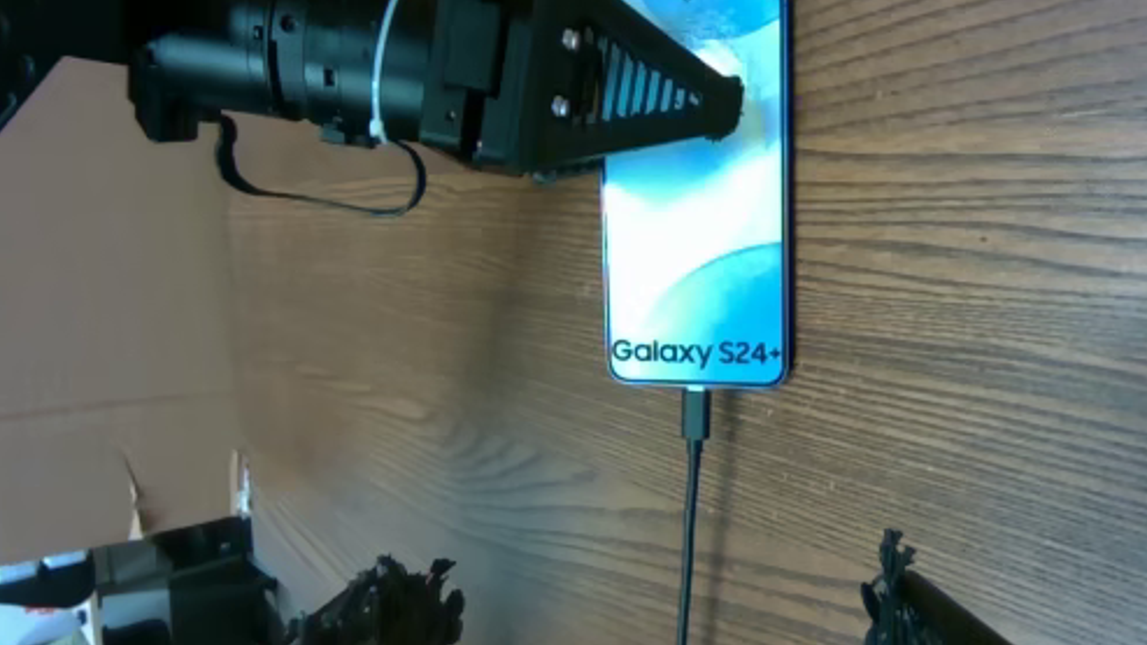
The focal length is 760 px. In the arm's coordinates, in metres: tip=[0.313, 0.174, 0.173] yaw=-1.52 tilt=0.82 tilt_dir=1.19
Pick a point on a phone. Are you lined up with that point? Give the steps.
Phone: at (696, 194)
Where the gripper would land if lowered straight down: (1090, 395)
Error right in the image ≈ -0.146 m
Error up in the image ≈ 0.064 m
Image right, in the arm's axes = (cos(yaw), sin(yaw)) = (cos(-1.52), sin(-1.52)) = (0.051, -0.999)
Image up, in the arm's axes = (-sin(yaw), cos(yaw)) = (0.999, 0.051)
Move = error right * image right + error up * image up = -0.146 * (0.051, -0.999) + 0.064 * (0.999, 0.051) = (0.056, 0.149) m
Goal = tip + move = (0.313, 0.174) + (0.056, 0.149) = (0.369, 0.323) m
Distance to move = sqrt(0.056^2 + 0.149^2) = 0.159 m
Lined up (within 0.02 m)? 0.159 >= 0.02, so no
